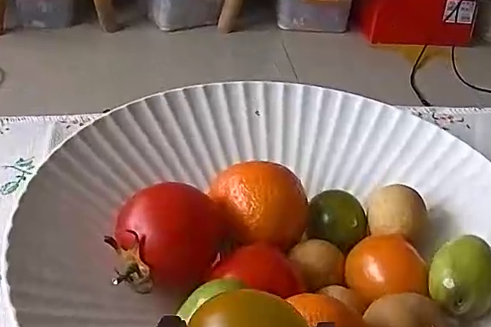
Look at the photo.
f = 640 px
What's the camera's distance to the white ribbed plate in millimetres? Return JSON. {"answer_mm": 292}
Can I get the width of the red tomato at pixel <170, 230> in millimetres? Return JSON. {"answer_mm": 38}
How far would I have to move to get from the red tomato at pixel <170, 230> to the brighter orange tomato at pixel <383, 265> in a straight line in millimetres? Return JSON. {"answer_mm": 76}
